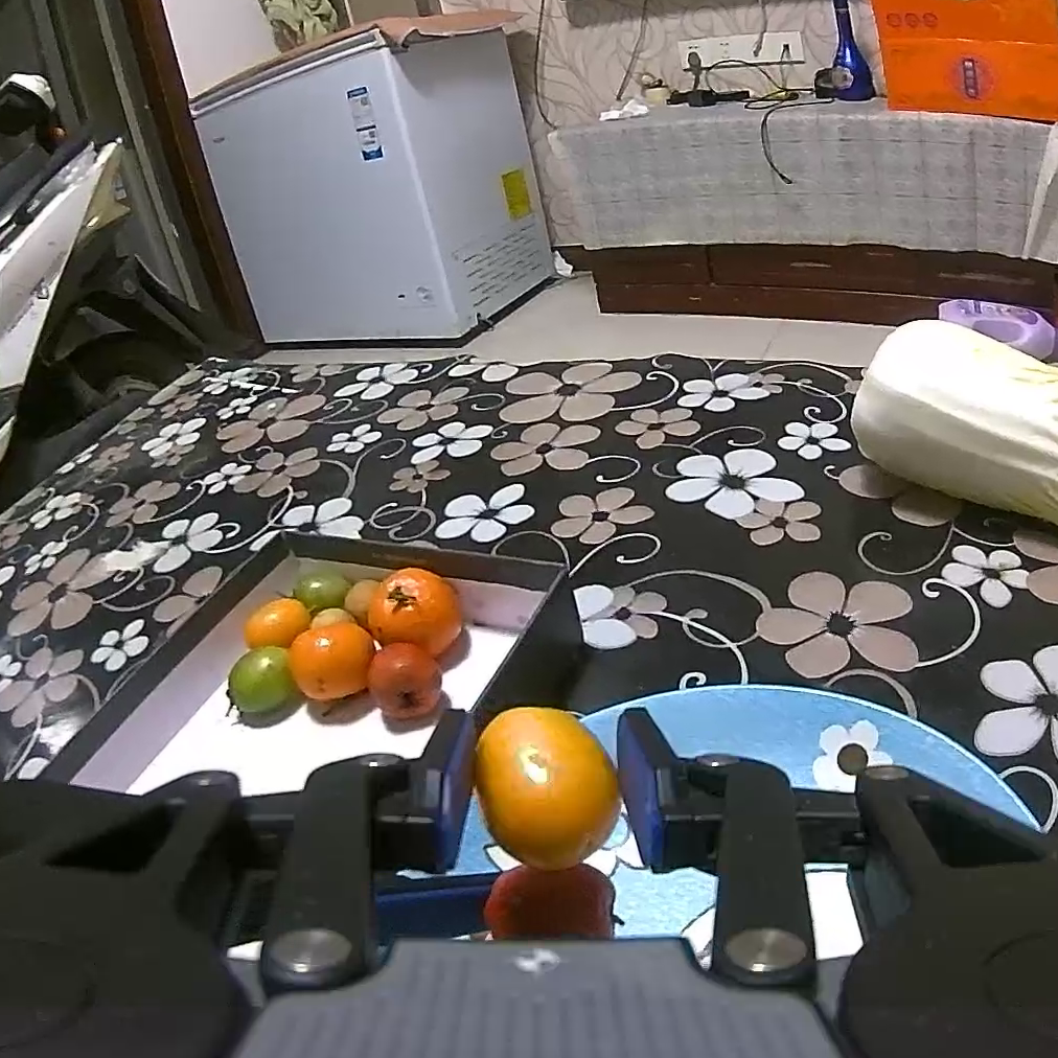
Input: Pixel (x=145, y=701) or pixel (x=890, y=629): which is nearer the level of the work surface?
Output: pixel (x=890, y=629)
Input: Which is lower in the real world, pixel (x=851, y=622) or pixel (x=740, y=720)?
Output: pixel (x=851, y=622)
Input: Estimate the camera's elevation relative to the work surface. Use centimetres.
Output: 23.4
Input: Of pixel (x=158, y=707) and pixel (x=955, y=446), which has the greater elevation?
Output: pixel (x=955, y=446)
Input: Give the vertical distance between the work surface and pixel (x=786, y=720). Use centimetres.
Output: 2.8
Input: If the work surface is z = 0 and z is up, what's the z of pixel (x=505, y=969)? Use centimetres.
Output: 17.7
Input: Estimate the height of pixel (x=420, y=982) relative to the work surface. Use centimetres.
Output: 17.9
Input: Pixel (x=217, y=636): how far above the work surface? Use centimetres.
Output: 2.3
